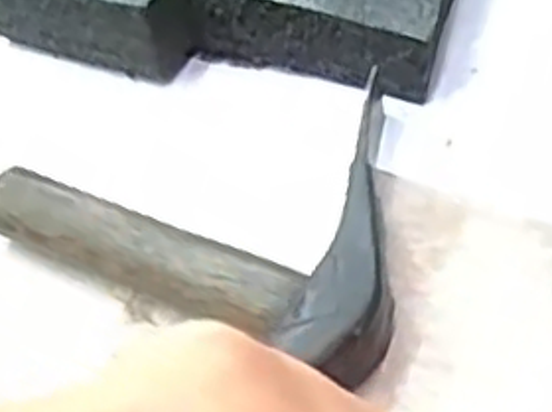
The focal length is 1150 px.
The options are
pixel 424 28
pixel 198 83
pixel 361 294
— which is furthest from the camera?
pixel 198 83

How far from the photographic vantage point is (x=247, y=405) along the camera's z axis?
0.16 meters

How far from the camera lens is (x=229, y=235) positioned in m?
0.42

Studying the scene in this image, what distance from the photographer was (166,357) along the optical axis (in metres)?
0.16

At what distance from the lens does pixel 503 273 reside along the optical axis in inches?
13.88

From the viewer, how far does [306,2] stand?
391 millimetres

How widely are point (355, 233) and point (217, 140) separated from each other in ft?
0.35

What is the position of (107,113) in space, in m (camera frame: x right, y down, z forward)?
(-0.062, -0.034, 0.427)

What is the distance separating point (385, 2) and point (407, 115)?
0.04 m

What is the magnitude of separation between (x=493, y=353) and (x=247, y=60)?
14.6 centimetres

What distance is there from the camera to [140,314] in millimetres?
356

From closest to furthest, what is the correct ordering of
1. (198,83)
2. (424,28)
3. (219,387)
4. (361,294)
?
1. (219,387)
2. (361,294)
3. (424,28)
4. (198,83)

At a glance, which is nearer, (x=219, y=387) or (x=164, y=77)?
(x=219, y=387)

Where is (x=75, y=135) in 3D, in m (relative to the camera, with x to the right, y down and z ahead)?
(-0.073, -0.026, 0.429)

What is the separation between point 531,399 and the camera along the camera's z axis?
0.32m

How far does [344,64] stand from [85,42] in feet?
0.31

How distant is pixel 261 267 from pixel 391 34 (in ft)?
0.32

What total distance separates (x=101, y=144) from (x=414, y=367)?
0.15m

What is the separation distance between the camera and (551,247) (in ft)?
1.17

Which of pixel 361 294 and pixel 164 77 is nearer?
pixel 361 294

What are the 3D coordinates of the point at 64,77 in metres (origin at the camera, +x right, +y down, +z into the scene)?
(-0.081, -0.049, 0.448)

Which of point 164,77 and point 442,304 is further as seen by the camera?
point 164,77
